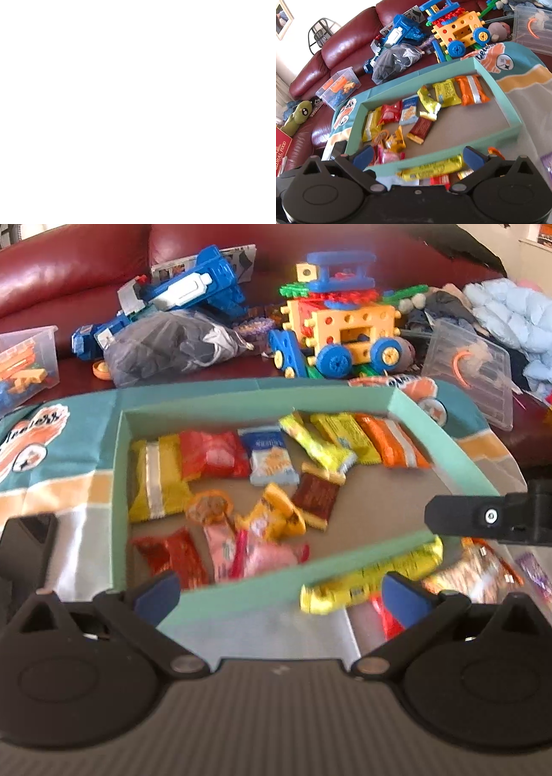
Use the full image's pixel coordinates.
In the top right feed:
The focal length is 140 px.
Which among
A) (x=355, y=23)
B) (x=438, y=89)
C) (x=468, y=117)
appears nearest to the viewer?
(x=468, y=117)

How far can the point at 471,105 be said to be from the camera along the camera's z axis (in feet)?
0.992

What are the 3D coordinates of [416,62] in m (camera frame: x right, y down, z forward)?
(0.012, -0.249, 0.662)

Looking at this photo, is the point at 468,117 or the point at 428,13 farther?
the point at 428,13

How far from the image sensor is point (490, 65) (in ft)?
1.183

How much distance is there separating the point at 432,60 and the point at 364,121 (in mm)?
413

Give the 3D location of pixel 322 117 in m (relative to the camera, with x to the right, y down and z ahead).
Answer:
(-0.694, 0.040, 0.888)

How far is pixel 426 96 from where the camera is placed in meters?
0.357

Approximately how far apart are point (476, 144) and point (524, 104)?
168 mm

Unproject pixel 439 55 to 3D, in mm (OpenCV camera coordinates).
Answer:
(99, -225, 516)

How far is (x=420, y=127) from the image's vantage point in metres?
0.318

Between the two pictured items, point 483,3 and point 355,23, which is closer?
point 483,3

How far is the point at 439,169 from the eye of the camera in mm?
214

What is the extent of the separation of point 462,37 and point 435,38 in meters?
0.208

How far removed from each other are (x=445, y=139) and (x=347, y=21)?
1443mm

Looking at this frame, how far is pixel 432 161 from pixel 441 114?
134 millimetres

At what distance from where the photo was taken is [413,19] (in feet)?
2.473

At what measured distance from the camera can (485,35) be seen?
410 millimetres

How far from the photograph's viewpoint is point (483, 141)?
188 mm

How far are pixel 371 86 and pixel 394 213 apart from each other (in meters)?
0.801

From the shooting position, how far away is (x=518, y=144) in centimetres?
19.8

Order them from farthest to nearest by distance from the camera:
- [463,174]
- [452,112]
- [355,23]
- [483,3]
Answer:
1. [355,23]
2. [483,3]
3. [452,112]
4. [463,174]

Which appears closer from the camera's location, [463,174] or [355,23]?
[463,174]
